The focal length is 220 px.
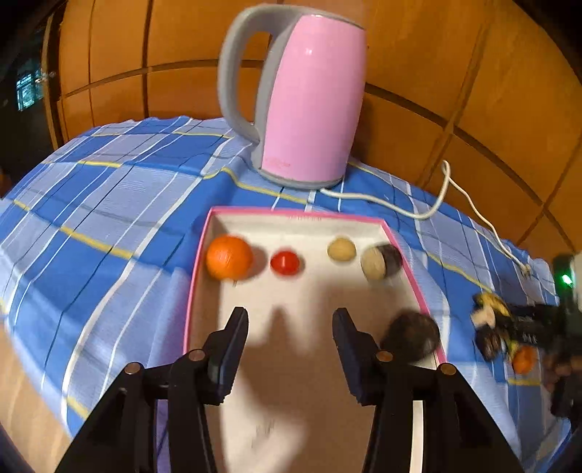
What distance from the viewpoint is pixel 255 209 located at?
8.43 inches

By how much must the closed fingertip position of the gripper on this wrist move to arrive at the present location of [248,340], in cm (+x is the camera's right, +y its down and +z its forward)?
(-3.0, 3.0, 2.5)

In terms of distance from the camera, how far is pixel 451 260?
269 millimetres

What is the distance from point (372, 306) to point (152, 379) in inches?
7.16

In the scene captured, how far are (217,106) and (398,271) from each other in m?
0.518

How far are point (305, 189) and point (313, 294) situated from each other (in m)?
0.159

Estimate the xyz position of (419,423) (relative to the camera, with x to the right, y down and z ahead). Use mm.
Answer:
(107, 140, 120)

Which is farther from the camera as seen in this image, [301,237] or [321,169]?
[321,169]

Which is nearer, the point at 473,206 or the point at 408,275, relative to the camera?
the point at 408,275

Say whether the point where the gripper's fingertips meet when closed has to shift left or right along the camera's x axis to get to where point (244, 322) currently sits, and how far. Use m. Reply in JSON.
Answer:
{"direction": "left", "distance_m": 0.022}

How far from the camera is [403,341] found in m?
0.147

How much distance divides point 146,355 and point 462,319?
32.8 cm

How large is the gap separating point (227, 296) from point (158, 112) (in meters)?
0.614

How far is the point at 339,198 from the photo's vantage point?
29.5 cm

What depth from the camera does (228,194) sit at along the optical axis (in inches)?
10.23

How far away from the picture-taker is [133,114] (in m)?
0.467

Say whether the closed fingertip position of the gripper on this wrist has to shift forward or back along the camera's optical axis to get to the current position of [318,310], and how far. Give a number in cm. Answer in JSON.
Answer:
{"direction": "forward", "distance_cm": 5.2}

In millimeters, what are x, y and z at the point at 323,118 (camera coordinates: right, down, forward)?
(40, -157, 224)

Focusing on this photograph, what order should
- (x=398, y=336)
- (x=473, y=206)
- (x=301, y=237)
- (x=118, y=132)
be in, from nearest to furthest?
(x=398, y=336) < (x=301, y=237) < (x=473, y=206) < (x=118, y=132)

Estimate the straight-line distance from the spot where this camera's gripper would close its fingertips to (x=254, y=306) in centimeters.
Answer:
5.3

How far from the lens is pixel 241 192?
0.272m

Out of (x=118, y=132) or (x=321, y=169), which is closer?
(x=321, y=169)

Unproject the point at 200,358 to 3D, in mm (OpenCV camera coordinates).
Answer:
(-35, 41, 76)

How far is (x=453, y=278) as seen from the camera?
0.247 metres

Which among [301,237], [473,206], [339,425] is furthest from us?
[473,206]

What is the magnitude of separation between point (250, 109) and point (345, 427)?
0.533 metres

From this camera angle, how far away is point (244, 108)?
41.0cm
